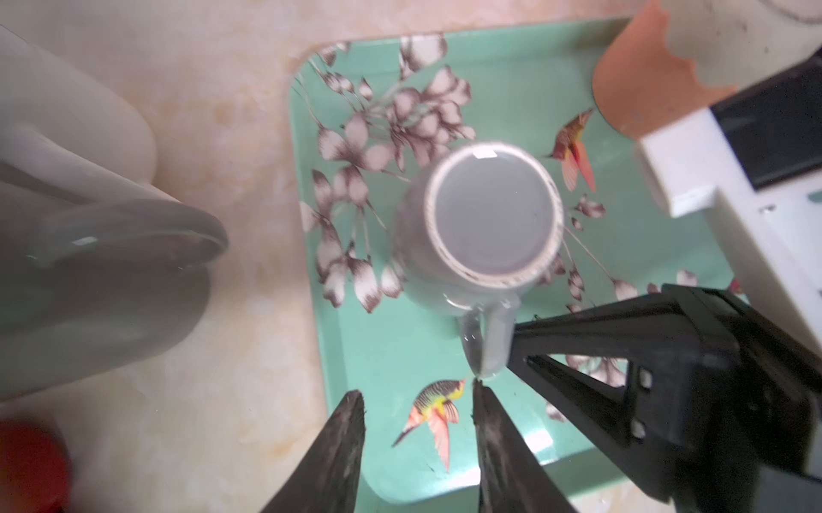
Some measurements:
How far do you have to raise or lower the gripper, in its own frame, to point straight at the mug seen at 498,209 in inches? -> Up 2.0 inches.
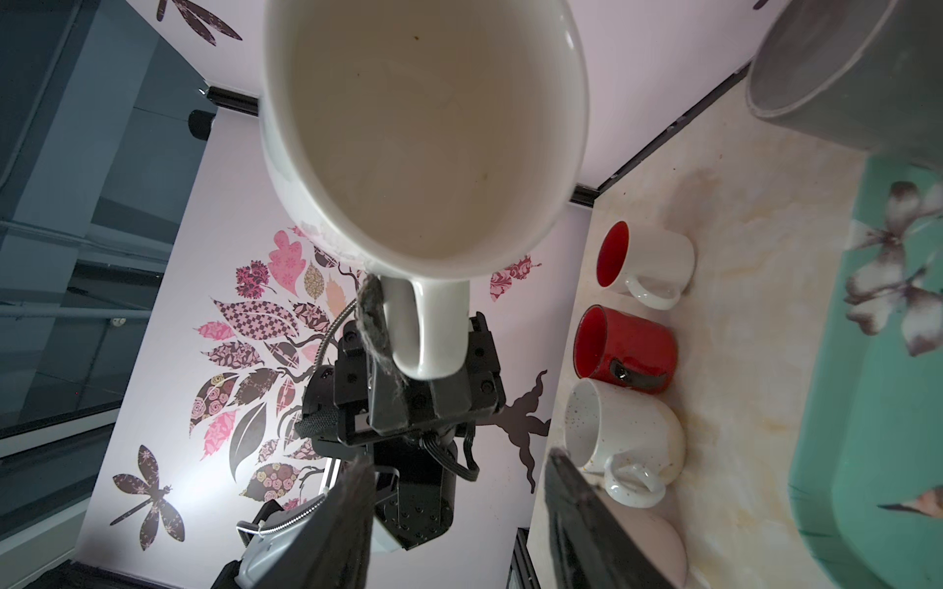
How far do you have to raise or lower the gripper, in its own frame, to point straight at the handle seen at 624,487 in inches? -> Down 7.6 inches.
